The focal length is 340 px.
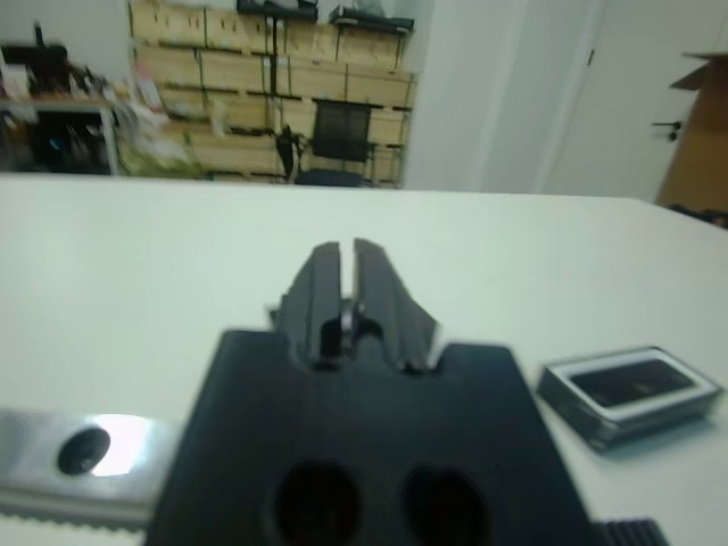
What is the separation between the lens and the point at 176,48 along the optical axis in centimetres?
218.7

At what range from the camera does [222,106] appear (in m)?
2.354

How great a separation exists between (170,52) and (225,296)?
263.7 cm

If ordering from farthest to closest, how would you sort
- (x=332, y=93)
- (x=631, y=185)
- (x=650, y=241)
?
(x=332, y=93), (x=631, y=185), (x=650, y=241)

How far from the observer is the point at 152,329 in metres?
0.231

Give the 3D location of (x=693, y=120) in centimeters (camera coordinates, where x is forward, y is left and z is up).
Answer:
(153.4, -166.6, 74.0)

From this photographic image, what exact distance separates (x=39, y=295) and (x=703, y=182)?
7.610ft

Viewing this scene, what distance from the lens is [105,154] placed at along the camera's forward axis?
2387mm

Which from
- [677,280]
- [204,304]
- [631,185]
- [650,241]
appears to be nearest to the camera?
[204,304]

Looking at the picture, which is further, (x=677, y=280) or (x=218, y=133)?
(x=218, y=133)

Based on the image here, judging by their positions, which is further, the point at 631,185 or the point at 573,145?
the point at 573,145

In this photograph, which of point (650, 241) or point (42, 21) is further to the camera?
point (42, 21)

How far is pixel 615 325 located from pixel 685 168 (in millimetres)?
1999

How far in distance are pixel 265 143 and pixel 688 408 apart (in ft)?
8.075

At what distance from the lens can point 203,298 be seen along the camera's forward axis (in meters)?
0.271

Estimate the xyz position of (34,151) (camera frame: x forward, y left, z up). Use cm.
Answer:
(227.7, 214.1, 85.2)

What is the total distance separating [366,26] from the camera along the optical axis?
233.7cm

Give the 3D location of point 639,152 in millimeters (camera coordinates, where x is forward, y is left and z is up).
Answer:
(1893, -1695, 699)

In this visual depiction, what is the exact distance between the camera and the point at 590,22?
7.138 ft

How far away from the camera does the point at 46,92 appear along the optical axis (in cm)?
190.1

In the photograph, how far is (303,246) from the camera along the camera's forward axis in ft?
1.268

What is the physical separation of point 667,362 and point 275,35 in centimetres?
269.5

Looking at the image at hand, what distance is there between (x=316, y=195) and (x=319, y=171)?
166.7cm
